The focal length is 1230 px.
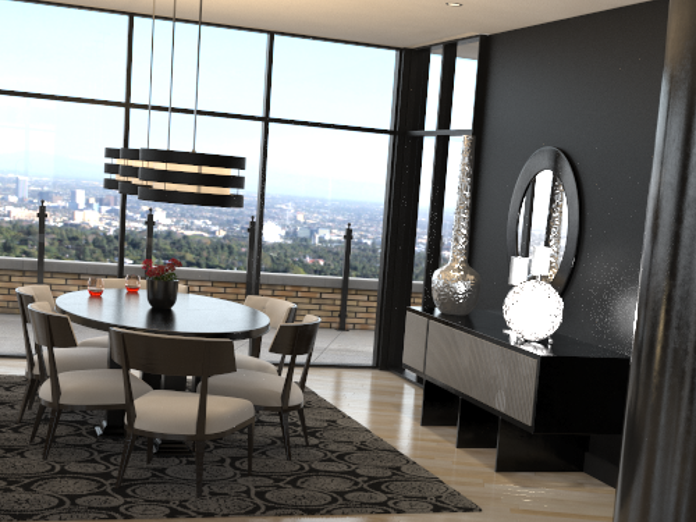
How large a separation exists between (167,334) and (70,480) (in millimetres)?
876

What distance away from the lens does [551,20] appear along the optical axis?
318 inches

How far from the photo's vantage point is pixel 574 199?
24.8ft

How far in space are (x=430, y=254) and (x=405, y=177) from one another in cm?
94

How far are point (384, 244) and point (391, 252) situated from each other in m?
0.10

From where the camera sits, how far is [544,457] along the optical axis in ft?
23.4

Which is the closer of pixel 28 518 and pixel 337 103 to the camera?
pixel 28 518

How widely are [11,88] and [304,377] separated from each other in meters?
3.94

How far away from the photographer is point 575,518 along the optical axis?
6.13m

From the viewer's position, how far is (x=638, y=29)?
7.00 meters

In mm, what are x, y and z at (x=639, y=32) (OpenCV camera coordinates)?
(1647, -1284, 6988)

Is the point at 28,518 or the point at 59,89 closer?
the point at 28,518

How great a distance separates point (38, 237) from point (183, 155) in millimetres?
4015

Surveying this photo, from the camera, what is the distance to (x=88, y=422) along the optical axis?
24.9 ft

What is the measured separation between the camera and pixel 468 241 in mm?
8404

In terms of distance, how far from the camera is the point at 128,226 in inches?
399

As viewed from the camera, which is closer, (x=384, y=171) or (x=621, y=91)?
(x=621, y=91)

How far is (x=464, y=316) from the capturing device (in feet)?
27.2

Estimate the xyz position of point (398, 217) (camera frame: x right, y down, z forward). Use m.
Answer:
(0.44, -0.36, 10.60)

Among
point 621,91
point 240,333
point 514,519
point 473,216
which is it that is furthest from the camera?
point 473,216

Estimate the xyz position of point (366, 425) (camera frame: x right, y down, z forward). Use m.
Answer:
(0.12, 1.10, 8.21)

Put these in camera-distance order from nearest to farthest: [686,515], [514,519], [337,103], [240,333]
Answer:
1. [686,515]
2. [514,519]
3. [240,333]
4. [337,103]

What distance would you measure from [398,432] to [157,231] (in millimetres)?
3141
